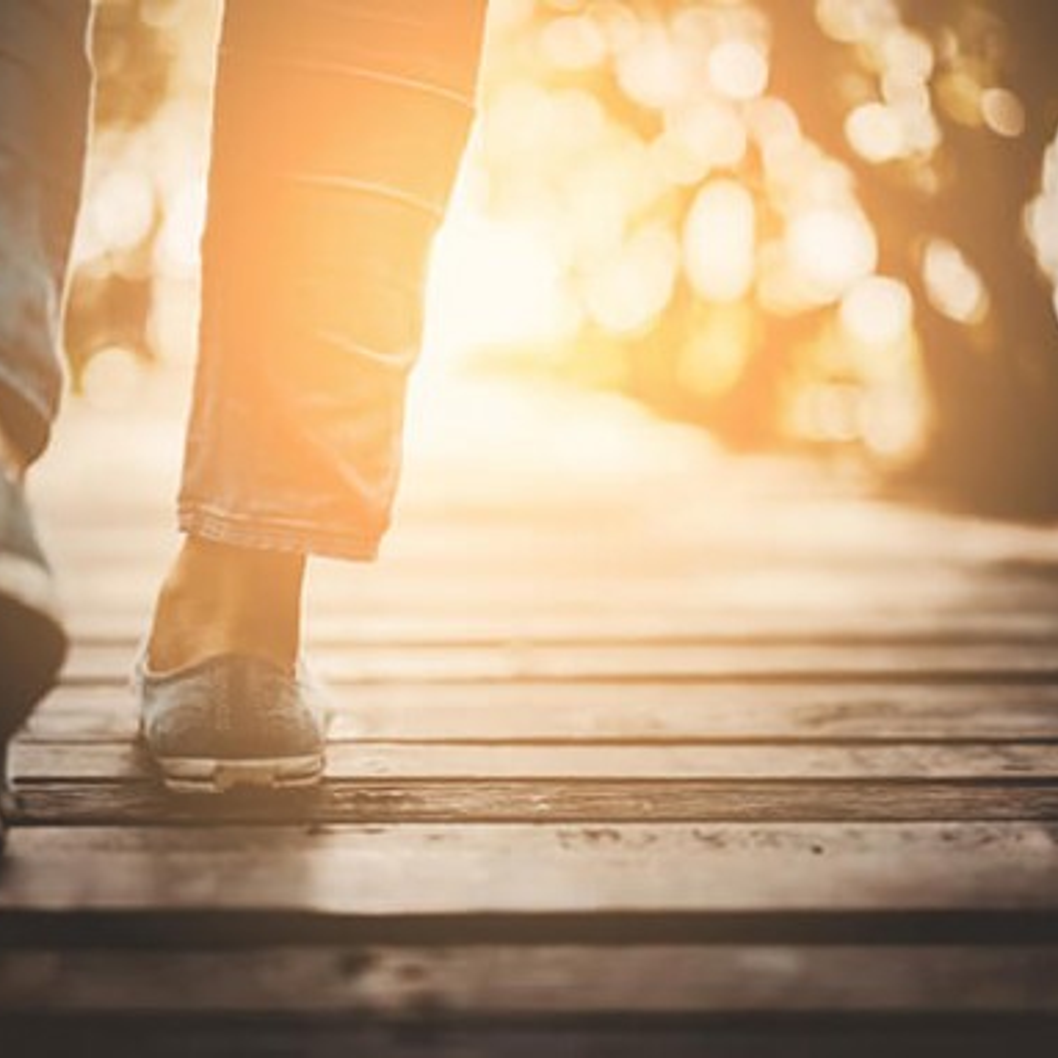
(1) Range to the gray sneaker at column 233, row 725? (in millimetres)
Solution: 932 mm
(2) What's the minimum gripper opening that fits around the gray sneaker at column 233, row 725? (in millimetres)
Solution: 86 mm
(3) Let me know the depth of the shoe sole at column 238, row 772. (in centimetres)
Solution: 92.6 cm
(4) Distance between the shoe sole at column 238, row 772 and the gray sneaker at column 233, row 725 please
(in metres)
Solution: 0.022 m
